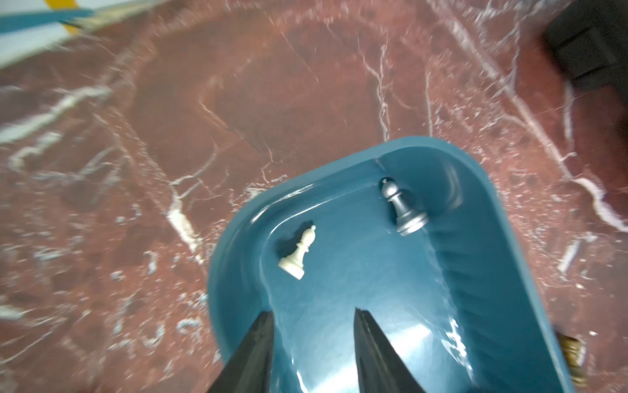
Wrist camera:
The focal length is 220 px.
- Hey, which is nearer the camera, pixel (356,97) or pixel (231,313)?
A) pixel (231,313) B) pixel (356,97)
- A)
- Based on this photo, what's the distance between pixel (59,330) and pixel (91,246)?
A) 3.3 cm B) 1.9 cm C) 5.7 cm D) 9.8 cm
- C)
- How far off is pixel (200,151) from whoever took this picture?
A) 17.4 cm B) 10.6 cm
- A)
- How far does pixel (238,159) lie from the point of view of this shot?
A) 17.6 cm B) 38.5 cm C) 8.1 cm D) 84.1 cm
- A)
